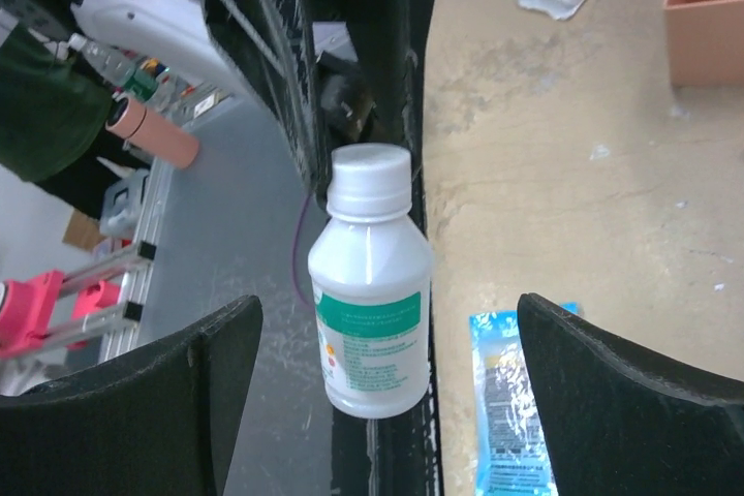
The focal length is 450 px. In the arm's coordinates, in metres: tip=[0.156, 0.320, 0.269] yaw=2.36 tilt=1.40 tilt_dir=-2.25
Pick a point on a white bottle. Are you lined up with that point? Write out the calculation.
White bottle: pixel (371, 255)
Spot straight below the gripper: (393, 304)
Error right in the image ≈ 0.001 m
Error up in the image ≈ 0.012 m
Image right, in the arm's axes = (cos(yaw), sin(yaw)) = (cos(2.36), sin(2.36)) = (-0.710, 0.704)
Image up, in the arm's axes = (-sin(yaw), cos(yaw)) = (-0.704, -0.710)
Move = error right × image right + error up × image up = 0.001 × (-0.710, 0.704) + 0.012 × (-0.704, -0.710) = (-0.009, -0.008) m
New position = tip + move = (0.156, 0.320) + (-0.009, -0.008) = (0.147, 0.312) m
Distance to move = √((-0.009)² + (-0.008)²) = 0.012 m
Lined up (within 0.02 m)? 0.012 < 0.02, so yes
